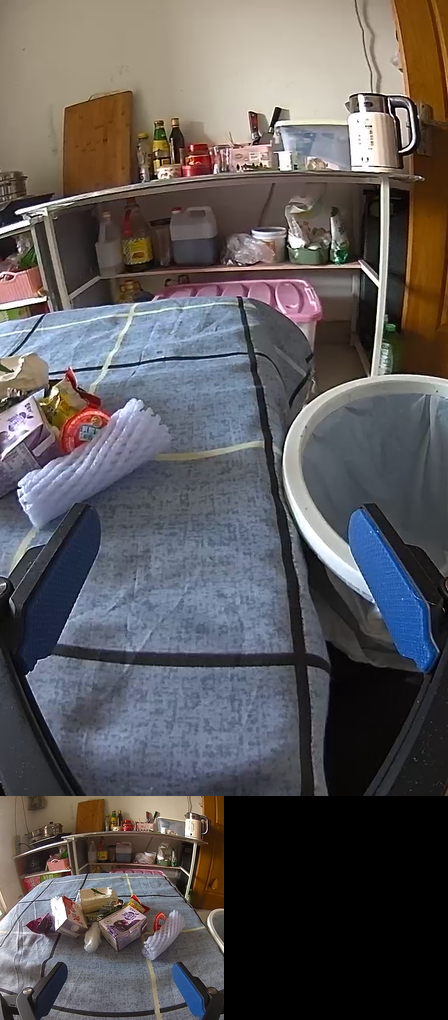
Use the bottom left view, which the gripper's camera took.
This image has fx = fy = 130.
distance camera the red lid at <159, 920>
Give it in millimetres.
235 mm.

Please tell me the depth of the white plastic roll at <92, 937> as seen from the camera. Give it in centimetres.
Approximately 21.2 cm.

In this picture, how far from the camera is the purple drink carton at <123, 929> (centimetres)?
Around 21.3 cm.

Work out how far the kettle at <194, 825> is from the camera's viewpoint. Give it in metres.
Close to 0.652 m.

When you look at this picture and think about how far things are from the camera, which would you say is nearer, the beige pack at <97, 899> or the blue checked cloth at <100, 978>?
Should be the blue checked cloth.

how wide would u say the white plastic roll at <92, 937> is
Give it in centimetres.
Close to 2.8 cm.

